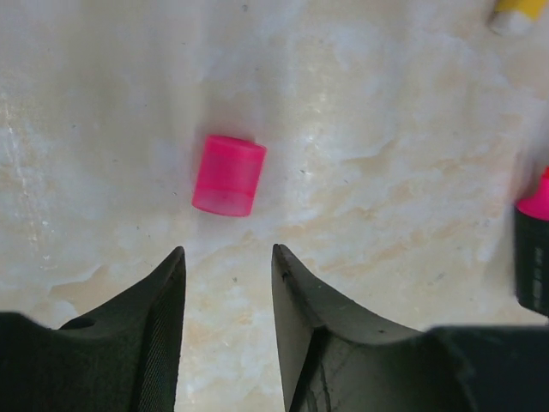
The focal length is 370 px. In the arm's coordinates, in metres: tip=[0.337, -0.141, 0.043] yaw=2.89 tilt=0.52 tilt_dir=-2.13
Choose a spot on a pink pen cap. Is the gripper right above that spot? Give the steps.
Pink pen cap: at (232, 163)
Where the gripper would land: (221, 224)
Offset right in the image ≈ 0.003 m
Offset up in the image ≈ 0.034 m
Image right, in the arm's axes = (cos(yaw), sin(yaw)) = (cos(2.89), sin(2.89)) = (-0.969, 0.249)
Image up, in the arm's axes = (-sin(yaw), cos(yaw)) = (-0.249, -0.969)
Move = offset right * image right + offset up * image up = 0.003 * (-0.969, 0.249) + 0.034 * (-0.249, -0.969) = (-0.011, -0.032) m
Target = tip + move = (0.337, -0.141) + (-0.011, -0.032) = (0.326, -0.173) m
Length of the move = sqrt((-0.011)^2 + (-0.032)^2) = 0.034 m
Lined up (within 0.02 m)? 0.034 >= 0.02, so no
